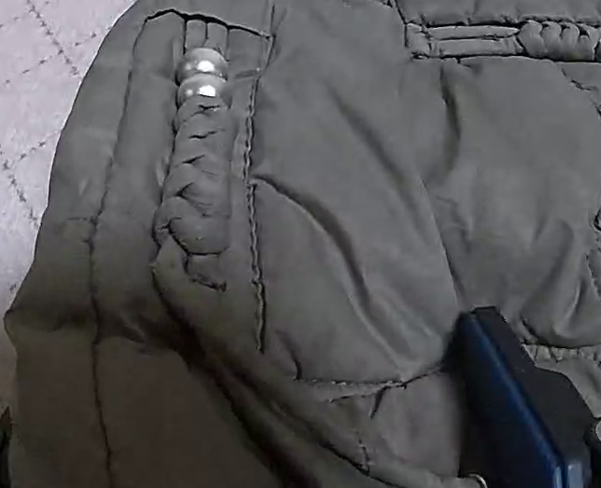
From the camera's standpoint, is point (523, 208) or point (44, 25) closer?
point (523, 208)

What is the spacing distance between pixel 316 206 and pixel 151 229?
32 millimetres

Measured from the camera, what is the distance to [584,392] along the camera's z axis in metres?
0.095

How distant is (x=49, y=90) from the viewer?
16.5 centimetres

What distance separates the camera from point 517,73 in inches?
5.15

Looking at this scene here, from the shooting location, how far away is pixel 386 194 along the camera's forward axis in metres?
0.113

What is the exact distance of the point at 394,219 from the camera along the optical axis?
0.111 metres

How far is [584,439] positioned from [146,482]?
6.5 cm

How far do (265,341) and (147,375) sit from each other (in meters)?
0.021

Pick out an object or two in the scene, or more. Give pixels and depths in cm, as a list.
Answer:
- grey-brown padded jacket (534, 151): 12.0 cm
- drawstring (434, 485): 8.8 cm

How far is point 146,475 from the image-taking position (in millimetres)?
82

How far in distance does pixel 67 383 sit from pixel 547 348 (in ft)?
0.286

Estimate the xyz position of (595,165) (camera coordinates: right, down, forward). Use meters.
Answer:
(0.068, -0.016, 0.119)

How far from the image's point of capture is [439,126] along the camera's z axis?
124mm

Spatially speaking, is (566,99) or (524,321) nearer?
(524,321)

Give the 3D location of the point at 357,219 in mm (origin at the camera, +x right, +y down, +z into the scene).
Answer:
(11, -5, 109)

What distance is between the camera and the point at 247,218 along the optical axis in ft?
0.356

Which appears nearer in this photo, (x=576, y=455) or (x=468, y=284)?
(x=576, y=455)
